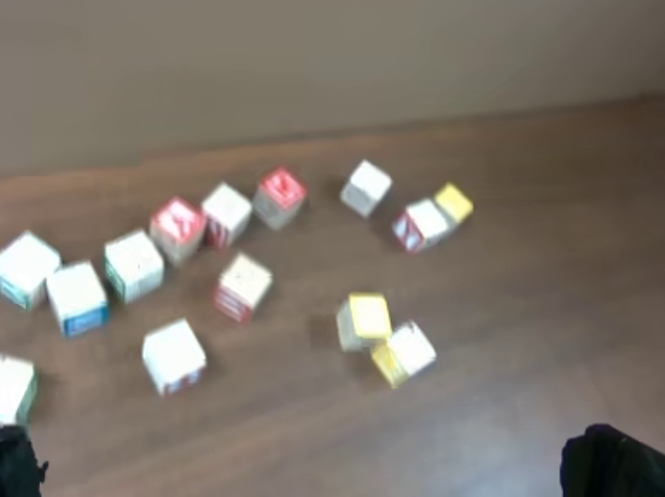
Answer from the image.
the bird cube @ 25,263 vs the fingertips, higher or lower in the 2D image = higher
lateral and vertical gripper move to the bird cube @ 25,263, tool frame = left 7.2in / down 3.5in
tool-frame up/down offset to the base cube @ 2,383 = down 5.3in
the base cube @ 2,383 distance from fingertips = 11.3in
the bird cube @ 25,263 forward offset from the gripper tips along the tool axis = 9.8in
